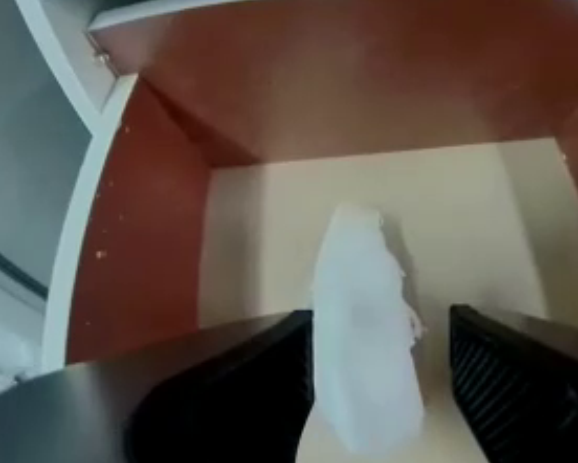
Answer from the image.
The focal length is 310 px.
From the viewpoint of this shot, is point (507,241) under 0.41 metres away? yes
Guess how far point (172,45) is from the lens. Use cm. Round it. ~13 centimetres
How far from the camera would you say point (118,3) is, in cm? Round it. ~11 centimetres
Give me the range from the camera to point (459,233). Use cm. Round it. ~18 centimetres
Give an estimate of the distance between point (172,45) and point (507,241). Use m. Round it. ~0.22 metres
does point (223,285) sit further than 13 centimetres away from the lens yes
